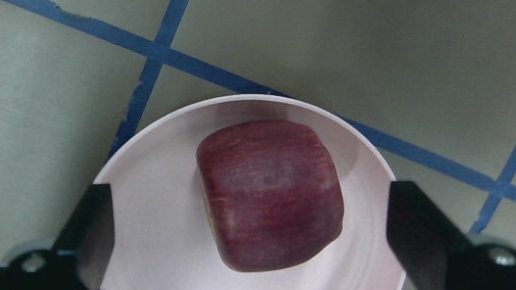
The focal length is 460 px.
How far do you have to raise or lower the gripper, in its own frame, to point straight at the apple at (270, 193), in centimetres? down by 2.0 centimetres
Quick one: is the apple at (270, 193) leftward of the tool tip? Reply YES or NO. NO
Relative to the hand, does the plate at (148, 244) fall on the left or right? left
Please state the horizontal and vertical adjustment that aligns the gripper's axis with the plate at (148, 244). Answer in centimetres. left by 5.5 centimetres and down by 8.2 centimetres
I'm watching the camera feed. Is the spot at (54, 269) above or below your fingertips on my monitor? below
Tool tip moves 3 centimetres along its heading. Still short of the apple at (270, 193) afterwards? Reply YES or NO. YES
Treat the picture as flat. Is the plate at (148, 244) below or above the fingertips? below
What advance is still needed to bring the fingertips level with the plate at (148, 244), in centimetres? 10.4 centimetres
